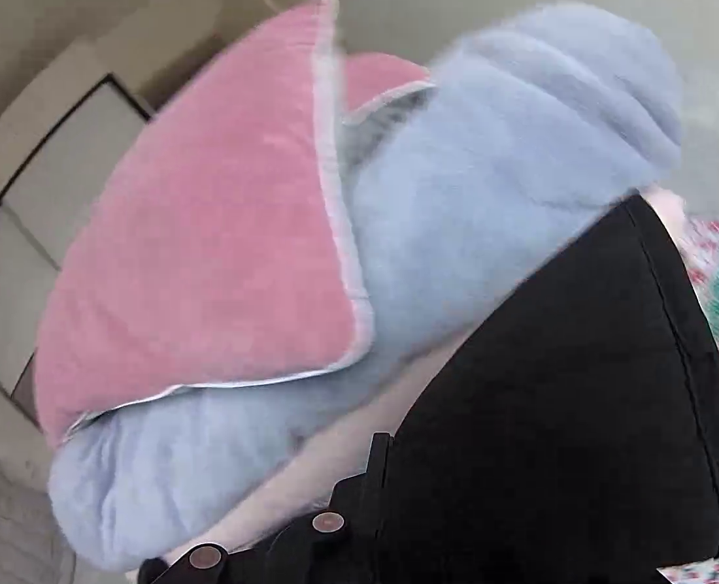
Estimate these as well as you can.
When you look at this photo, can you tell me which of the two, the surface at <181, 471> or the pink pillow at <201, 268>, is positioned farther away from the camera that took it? The surface at <181, 471>
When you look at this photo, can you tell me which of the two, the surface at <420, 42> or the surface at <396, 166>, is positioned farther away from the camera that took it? The surface at <420, 42>
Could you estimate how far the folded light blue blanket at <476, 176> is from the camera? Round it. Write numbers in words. Twenty-five centimetres
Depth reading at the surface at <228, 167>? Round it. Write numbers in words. Twenty-nine centimetres
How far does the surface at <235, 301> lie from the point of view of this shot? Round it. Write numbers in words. Twenty-six centimetres
